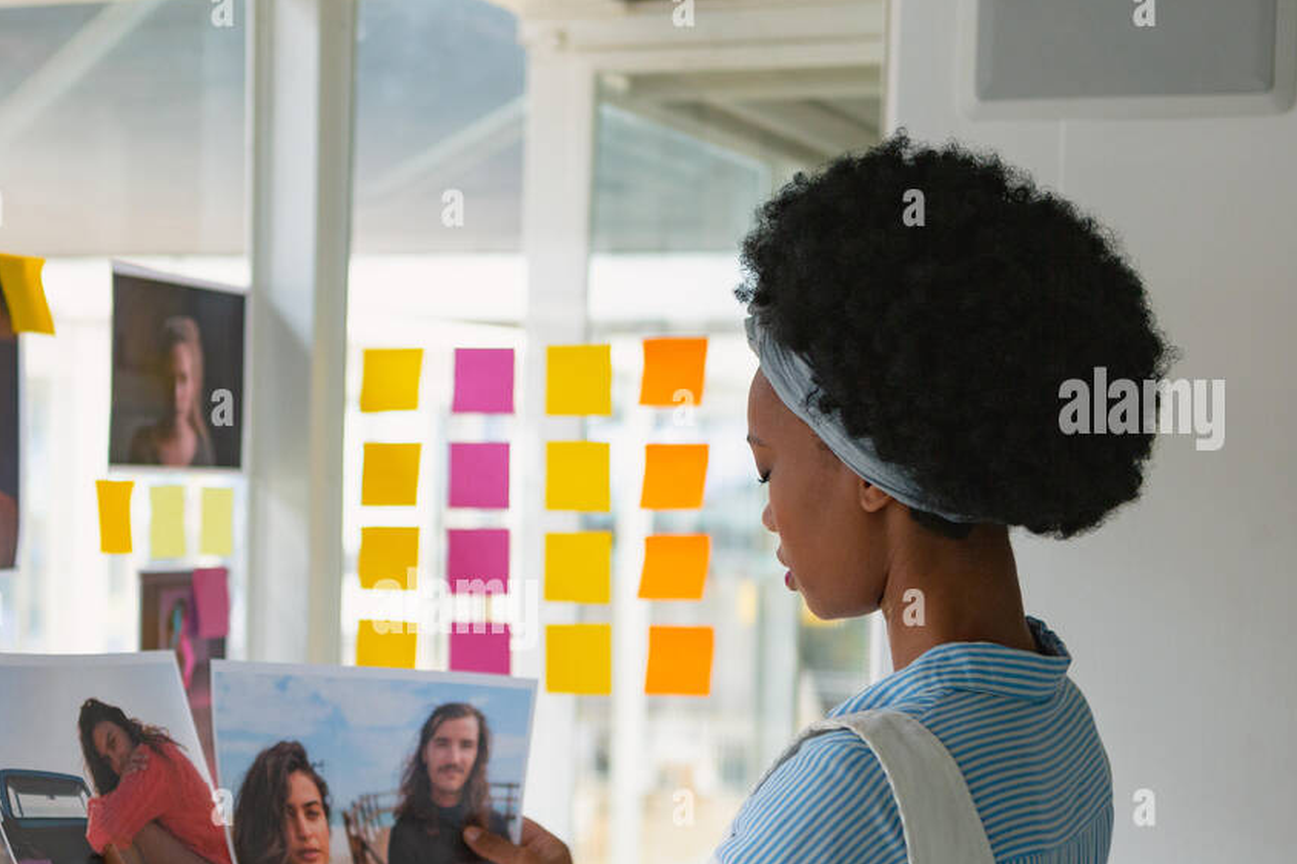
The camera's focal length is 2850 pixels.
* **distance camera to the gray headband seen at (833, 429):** 2.07 metres
